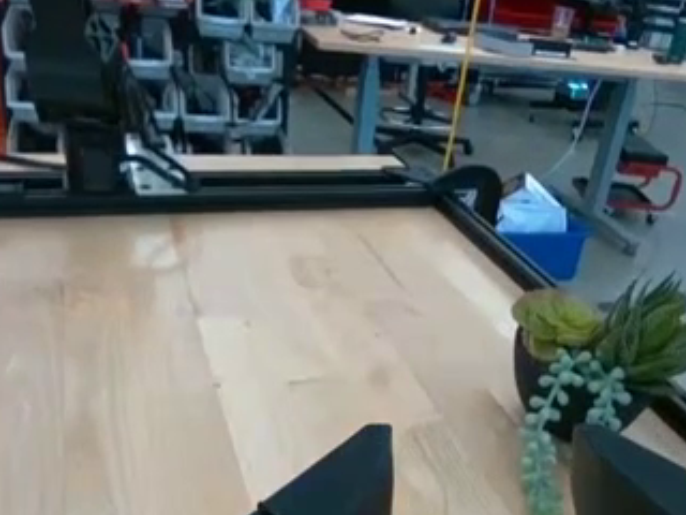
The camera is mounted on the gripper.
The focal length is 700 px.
how far away is the small potted plant at (603, 361) from the camera in this shot
1) 217 millimetres
2) 111 millimetres
3) 422 millimetres
4) 57 millimetres

3

Where does the small potted plant at (603, 361) sit, left or right, with respect to the gripper?
1) right
2) left

1

